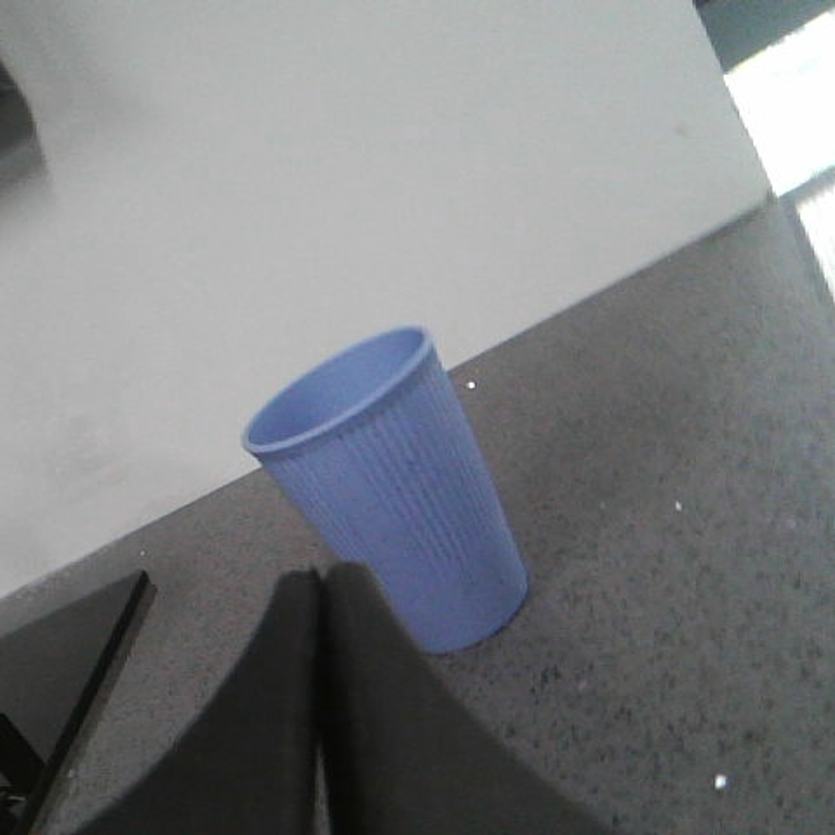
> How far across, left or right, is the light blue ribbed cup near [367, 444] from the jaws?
Estimate: 16 mm right.
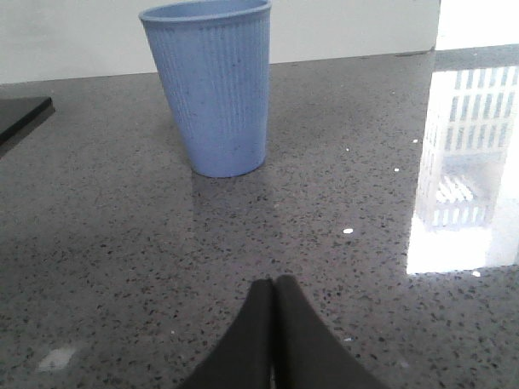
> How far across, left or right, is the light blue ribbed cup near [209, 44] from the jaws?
Estimate: 37 mm left.
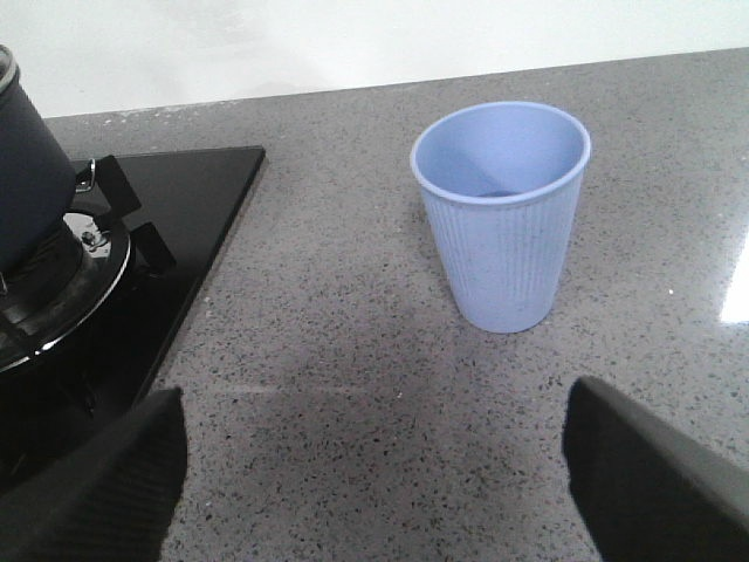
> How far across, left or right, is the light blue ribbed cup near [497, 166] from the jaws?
Estimate: 68 mm right.
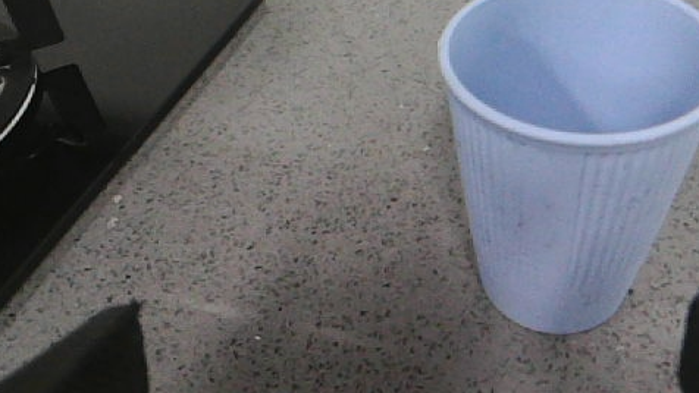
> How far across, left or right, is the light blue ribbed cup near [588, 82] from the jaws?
Estimate: 60 mm right.
